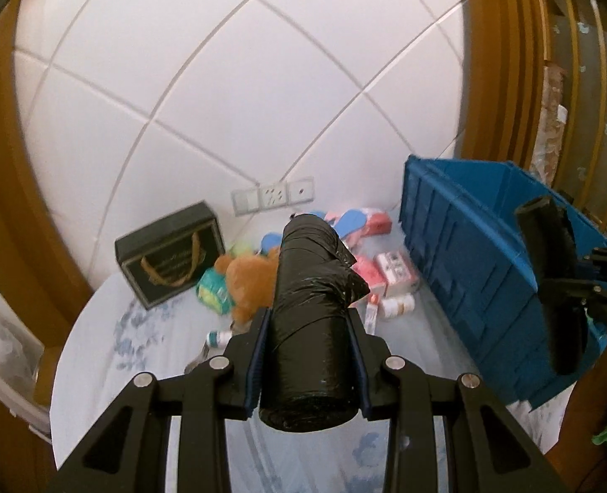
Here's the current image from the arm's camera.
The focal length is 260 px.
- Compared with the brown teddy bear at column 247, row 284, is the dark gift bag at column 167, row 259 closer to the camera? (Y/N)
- N
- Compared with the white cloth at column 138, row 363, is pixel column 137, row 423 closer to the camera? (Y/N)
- Y
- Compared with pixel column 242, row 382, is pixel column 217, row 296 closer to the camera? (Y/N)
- N
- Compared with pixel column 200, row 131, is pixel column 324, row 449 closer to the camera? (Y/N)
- Y
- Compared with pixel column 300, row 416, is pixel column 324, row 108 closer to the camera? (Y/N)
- N
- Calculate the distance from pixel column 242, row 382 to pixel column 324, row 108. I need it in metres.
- 0.75 m
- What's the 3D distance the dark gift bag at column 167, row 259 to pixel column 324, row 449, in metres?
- 0.55 m
